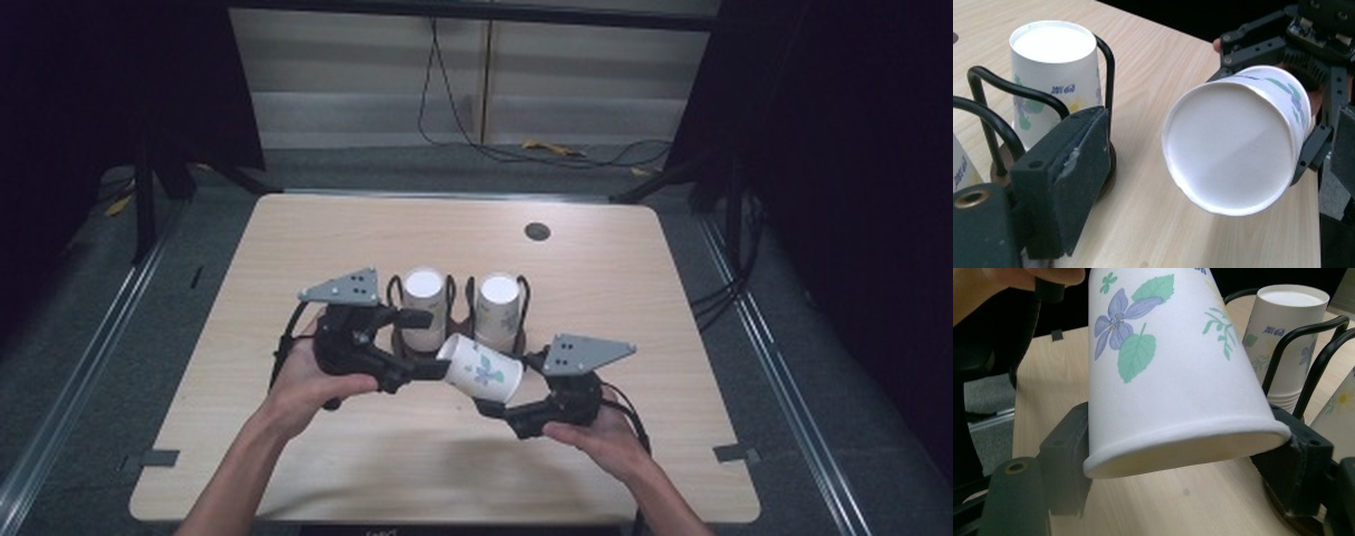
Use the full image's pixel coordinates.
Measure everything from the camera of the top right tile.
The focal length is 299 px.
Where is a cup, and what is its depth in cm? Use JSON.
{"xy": [1237, 137], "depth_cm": 11.1}
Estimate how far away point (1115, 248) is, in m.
0.245
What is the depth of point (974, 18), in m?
0.434
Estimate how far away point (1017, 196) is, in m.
0.065
